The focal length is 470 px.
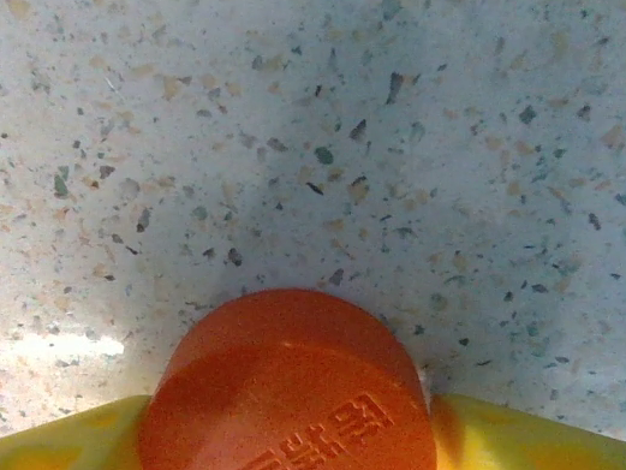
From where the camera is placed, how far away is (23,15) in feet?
0.243

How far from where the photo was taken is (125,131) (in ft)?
0.261

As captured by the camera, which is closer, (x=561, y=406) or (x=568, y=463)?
(x=568, y=463)

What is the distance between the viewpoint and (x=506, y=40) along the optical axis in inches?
2.91

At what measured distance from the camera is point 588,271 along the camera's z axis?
0.279 feet

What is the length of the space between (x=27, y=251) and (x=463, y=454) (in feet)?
0.284

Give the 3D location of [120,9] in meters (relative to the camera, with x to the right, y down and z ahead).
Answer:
(-0.031, -0.036, 0.074)

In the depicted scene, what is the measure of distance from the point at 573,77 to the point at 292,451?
0.075 metres

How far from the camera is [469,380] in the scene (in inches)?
3.64

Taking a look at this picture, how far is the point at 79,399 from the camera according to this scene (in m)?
0.097

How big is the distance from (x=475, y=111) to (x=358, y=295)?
37mm

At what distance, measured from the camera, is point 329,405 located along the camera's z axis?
2.96 inches

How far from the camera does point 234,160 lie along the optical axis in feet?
0.264

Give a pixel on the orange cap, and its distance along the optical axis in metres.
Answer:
(286, 412), 0.076 metres

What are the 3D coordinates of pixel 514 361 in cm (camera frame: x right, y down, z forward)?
(3.8, 2.4, 9.1)

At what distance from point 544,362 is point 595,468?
0.025m
